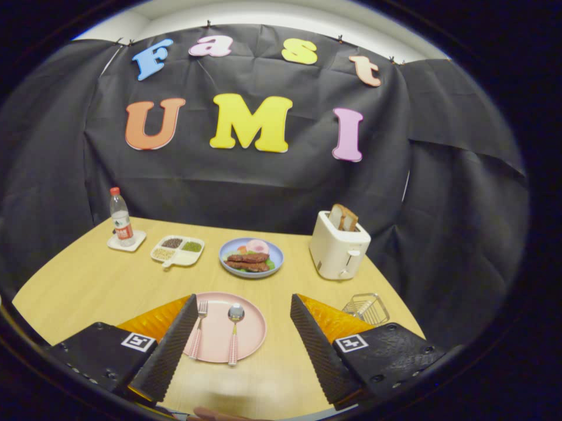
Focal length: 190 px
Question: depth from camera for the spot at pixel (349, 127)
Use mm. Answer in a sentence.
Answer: The distance between the lens and the spot at pixel (349, 127) is 801 millimetres.

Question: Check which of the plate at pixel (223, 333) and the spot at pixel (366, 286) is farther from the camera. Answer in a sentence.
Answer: Looking at the plate at pixel (223, 333) and the spot at pixel (366, 286), the one further back is the spot at pixel (366, 286).

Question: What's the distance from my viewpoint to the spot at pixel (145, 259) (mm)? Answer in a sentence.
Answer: The scene depth at the spot at pixel (145, 259) is 445 millimetres.

